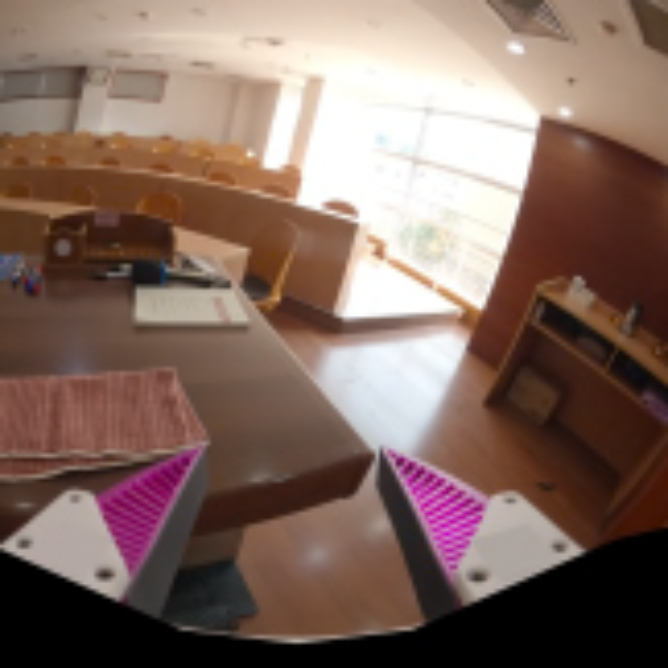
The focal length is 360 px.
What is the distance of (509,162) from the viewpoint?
143.73 inches

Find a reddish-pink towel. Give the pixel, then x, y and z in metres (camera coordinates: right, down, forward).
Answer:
[68, 418], at (-0.350, 0.120, 0.376)

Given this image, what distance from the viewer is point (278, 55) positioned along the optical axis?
3.52 metres

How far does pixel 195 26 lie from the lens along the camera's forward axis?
241.5 centimetres

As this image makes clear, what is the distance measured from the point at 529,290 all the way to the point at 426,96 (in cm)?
298.3

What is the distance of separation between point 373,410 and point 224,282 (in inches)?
64.29

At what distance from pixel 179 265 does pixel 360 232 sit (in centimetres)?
205.4

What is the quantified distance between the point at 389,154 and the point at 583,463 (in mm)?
4881

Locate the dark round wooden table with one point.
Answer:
[249,435]

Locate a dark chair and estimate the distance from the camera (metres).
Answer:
(274, 257), 2.424 metres

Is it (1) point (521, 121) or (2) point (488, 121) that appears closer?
(1) point (521, 121)

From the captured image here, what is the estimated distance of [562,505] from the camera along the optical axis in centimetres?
183.5

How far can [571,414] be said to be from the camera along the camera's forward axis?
2.74 m

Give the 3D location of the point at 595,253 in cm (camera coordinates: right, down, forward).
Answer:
(235.0, -65.9, 248.5)

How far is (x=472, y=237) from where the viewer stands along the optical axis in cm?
431.1

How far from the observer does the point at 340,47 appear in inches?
110.41

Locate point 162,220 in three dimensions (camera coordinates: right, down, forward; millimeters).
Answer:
(-515, -344, 970)

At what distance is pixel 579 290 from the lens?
2466 mm

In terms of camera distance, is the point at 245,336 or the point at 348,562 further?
the point at 348,562

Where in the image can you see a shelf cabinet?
(587, 373)

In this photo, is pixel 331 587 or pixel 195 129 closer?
pixel 331 587
